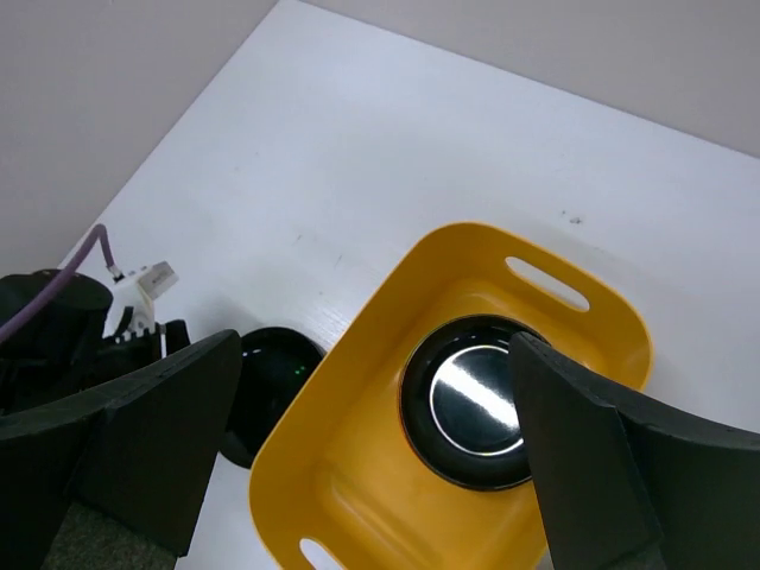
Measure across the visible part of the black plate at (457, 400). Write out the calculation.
Actual size ≈ 14.7 cm
Edge pixels: (460, 486), (475, 316)
Size in pixels = √((475 - 460)² + (486 - 316)²) = 171 px
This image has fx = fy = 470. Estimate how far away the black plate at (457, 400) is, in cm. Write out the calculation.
Distance = focal length · actual size / size in pixels = 470 · 14.7 / 171 = 40.4 cm
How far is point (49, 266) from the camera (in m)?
0.651
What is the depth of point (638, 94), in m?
0.486
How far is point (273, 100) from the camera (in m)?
0.662
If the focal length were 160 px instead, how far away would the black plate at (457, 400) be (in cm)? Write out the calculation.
Distance = focal length · actual size / size in pixels = 160 · 14.7 / 171 = 13.8 cm
